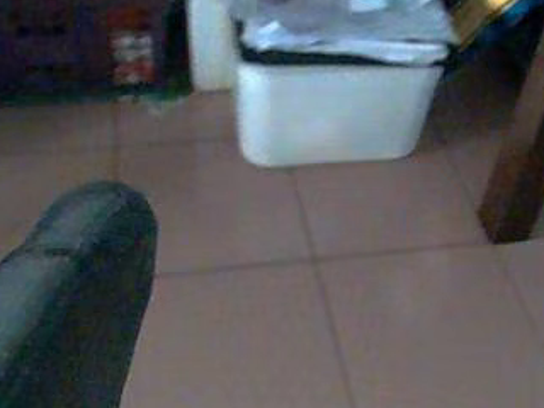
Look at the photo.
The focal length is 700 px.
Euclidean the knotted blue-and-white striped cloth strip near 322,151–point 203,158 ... not visible
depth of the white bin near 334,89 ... 37 inches
